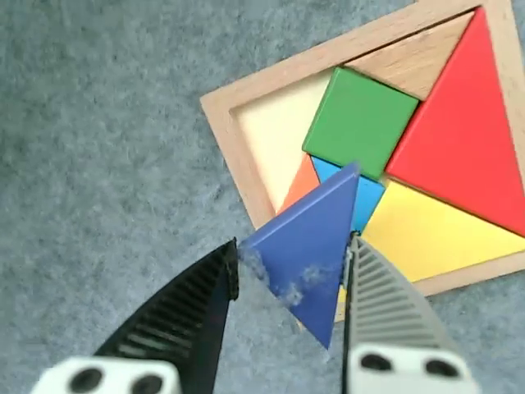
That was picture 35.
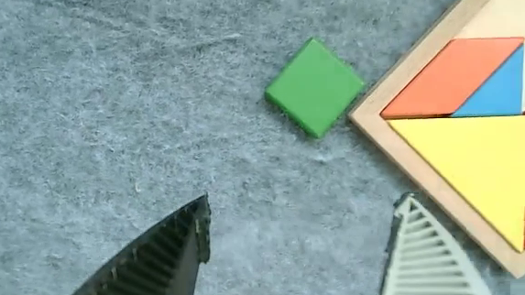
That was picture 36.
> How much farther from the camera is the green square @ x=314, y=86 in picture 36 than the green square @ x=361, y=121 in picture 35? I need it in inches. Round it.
2 inches.
